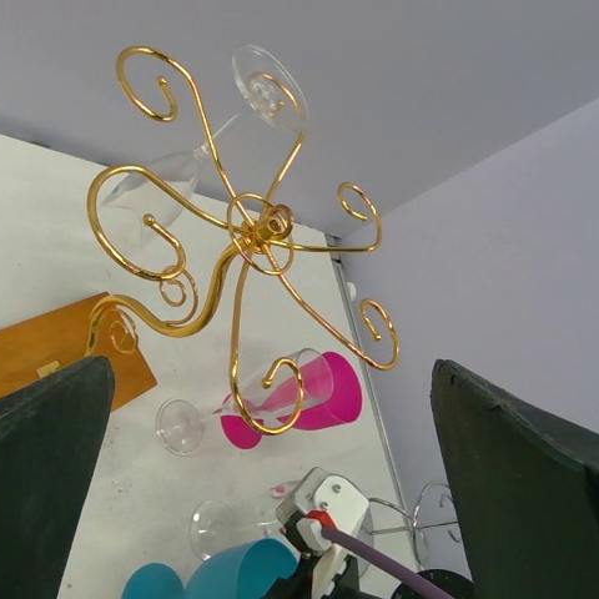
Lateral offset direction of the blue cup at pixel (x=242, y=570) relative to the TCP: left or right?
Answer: left
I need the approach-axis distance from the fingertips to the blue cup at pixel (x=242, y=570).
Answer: 2.6cm
